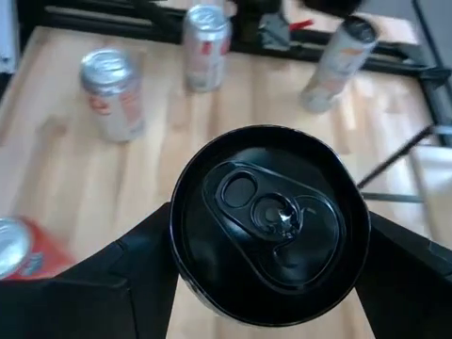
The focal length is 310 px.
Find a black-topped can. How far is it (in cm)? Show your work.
Location: (271, 226)
Opposite edges: (170, 226), (369, 226)
Size in the image = 369 - 170 = 199 px
Actual size ~ 5.6 cm
Distance from the camera = focal length * actual size / size in the image = 310 * 5.6 / 199 = 8.7 cm
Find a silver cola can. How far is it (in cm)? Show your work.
Location: (206, 39)
Opposite edges: (183, 46), (228, 49)
Size in the image = sqrt((228 - 183)**2 + (49 - 46)**2) = 45 px
Actual size ~ 6.4 cm
Distance from the camera = focal length * actual size / size in the image = 310 * 6.4 / 45 = 44.1 cm
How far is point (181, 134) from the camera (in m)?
0.470
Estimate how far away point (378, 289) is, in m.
0.082
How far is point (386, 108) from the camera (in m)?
0.575
